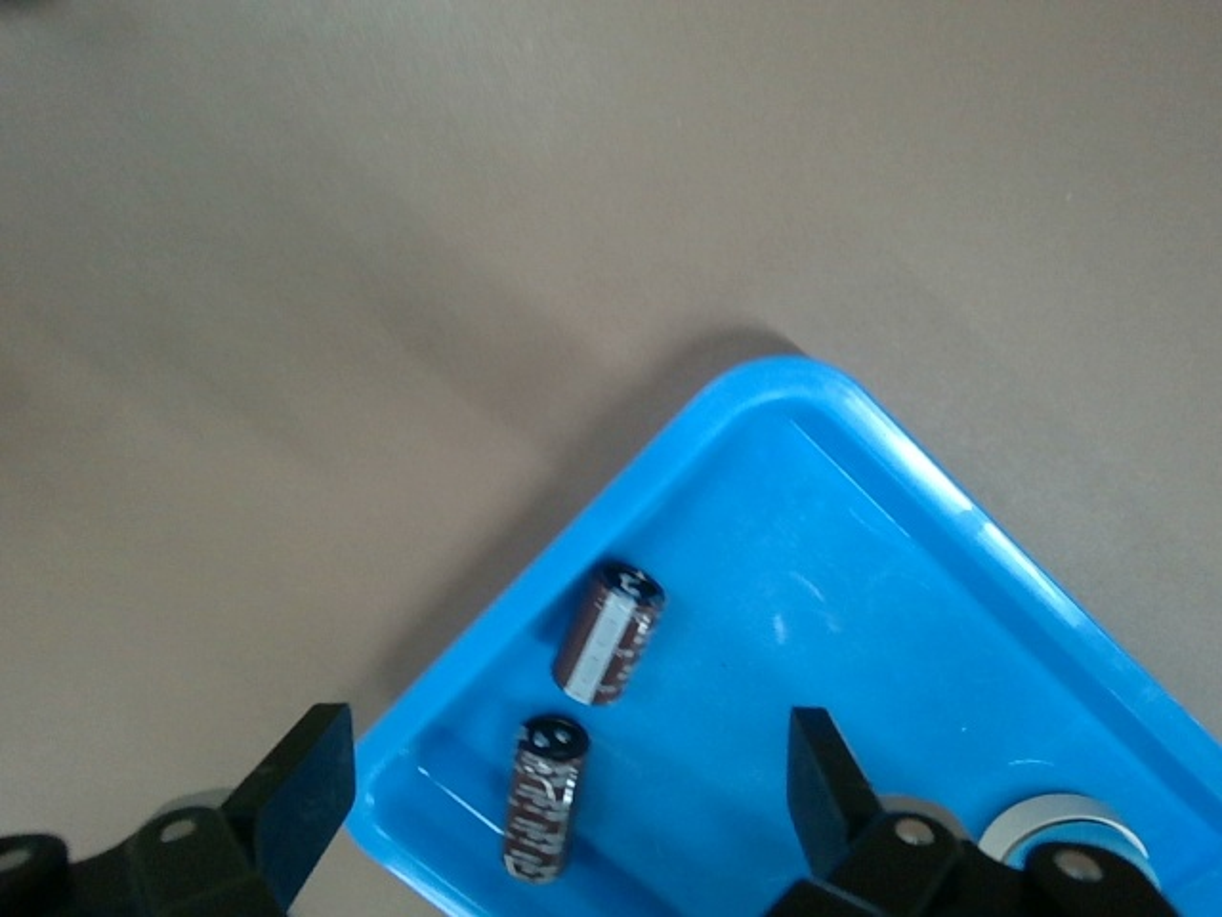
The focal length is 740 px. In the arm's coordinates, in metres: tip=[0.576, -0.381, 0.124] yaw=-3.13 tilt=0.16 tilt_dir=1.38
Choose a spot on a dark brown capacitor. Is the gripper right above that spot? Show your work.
Dark brown capacitor: pixel (621, 610)
Where the gripper would land: (597, 566)
Error right in the image ~ 0.009 m
Error up in the image ~ -0.012 m
Image right, in the arm's axes = (cos(yaw), sin(yaw)) = (cos(-3.13), sin(-3.13)) = (-1.000, -0.012)
Image up, in the arm's axes = (-sin(yaw), cos(yaw)) = (0.012, -1.000)
Move = error right * image right + error up * image up = 0.009 * (-1.000, -0.012) + (-0.012) * (0.012, -1.000) = (-0.009, 0.012) m
Goal = tip + move = (0.576, -0.381) + (-0.009, 0.012) = (0.567, -0.369) m
Length of the move = sqrt((-0.009)**2 + 0.012**2) = 0.015 m
Lined up (within 0.02 m)? 0.015 < 0.02, so yes
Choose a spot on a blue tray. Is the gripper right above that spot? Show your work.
Blue tray: pixel (837, 581)
Where the gripper would land: (597, 566)
Error right in the image ~ 0.091 m
Error up in the image ~ -0.014 m
Image right, in the arm's axes = (cos(yaw), sin(yaw)) = (cos(-3.13), sin(-3.13)) = (-1.000, -0.012)
Image up, in the arm's axes = (-sin(yaw), cos(yaw)) = (0.012, -1.000)
Move = error right * image right + error up * image up = 0.091 * (-1.000, -0.012) + (-0.014) * (0.012, -1.000) = (-0.091, 0.013) m
Goal = tip + move = (0.576, -0.381) + (-0.091, 0.013) = (0.485, -0.368) m
Length of the move = sqrt((-0.091)**2 + 0.013**2) = 0.092 m
Lined up (within 0.02 m)? 0.092 >= 0.02, so no
